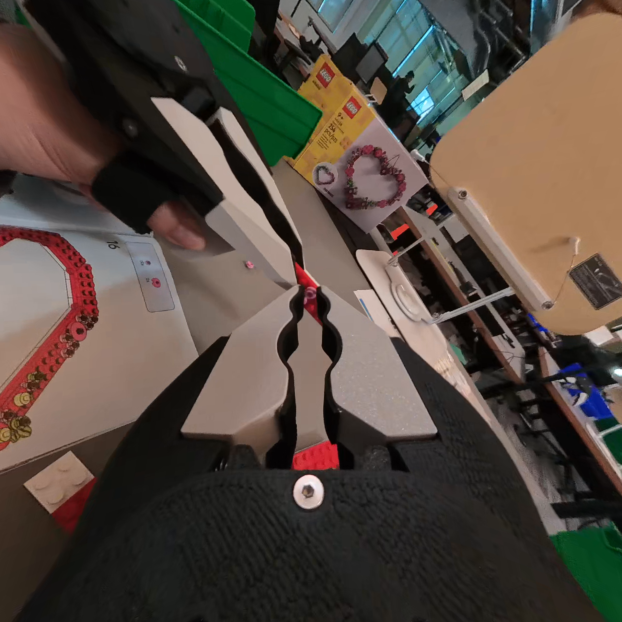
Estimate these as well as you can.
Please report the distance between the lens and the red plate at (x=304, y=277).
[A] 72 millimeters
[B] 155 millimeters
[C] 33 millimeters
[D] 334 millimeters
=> B
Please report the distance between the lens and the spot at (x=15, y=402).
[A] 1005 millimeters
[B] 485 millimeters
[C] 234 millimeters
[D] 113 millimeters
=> D
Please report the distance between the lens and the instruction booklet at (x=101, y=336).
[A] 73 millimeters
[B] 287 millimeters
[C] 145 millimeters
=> C
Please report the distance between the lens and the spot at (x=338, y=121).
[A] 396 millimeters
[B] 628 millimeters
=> A
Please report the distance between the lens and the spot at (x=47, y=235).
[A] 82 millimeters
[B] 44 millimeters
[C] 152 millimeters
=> C
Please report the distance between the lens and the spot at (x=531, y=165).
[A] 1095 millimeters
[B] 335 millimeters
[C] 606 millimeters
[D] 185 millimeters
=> B
